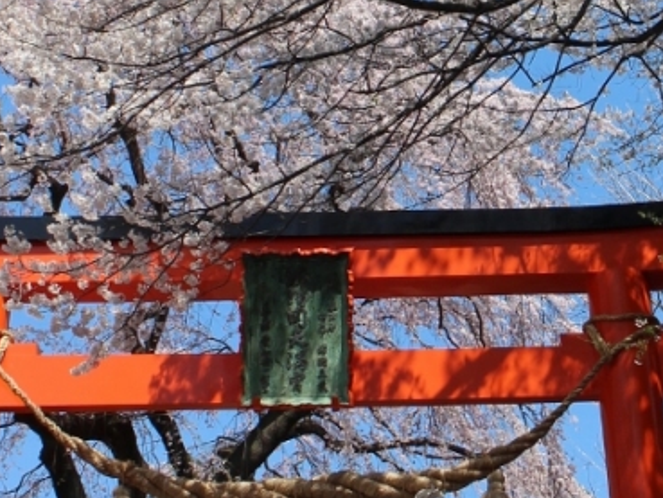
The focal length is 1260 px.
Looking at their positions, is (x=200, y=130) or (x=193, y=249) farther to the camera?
(x=200, y=130)

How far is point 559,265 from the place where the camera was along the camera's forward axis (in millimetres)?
5330

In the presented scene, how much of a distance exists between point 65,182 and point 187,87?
3.08m

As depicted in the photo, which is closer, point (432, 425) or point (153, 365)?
point (153, 365)

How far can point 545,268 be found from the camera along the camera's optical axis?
532 centimetres

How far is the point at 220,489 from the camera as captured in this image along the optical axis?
4.90 m

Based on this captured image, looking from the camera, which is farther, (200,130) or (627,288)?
(200,130)

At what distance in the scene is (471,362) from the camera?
5.23 m

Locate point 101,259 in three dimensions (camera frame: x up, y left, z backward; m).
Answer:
(-0.04, 0.88, -4.79)

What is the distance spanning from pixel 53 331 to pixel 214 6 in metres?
1.50

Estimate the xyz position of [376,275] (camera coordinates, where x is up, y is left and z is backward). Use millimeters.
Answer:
(-114, -189, -5312)

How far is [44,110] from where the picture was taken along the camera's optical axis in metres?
6.06

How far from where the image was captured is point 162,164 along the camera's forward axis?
8373 mm

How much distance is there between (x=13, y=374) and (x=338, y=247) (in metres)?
1.46

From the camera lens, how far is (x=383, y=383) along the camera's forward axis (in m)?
5.22

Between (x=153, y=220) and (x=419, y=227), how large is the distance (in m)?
1.14

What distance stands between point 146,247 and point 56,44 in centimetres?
95

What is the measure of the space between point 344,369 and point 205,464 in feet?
8.49

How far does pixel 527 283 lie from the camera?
17.7 feet

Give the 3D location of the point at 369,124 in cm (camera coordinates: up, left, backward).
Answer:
(58, -18, -585)

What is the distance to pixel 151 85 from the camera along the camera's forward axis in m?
5.40
